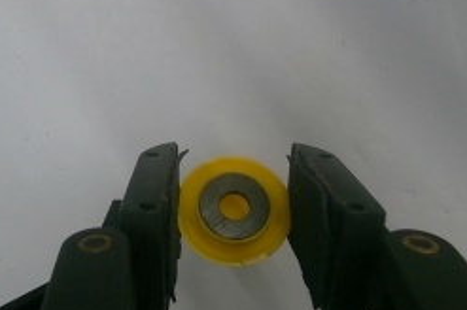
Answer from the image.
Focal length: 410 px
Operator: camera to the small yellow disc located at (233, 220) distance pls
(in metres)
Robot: Approximately 0.087 m.
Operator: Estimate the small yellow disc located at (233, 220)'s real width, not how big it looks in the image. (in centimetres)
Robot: Approximately 2.3 cm.
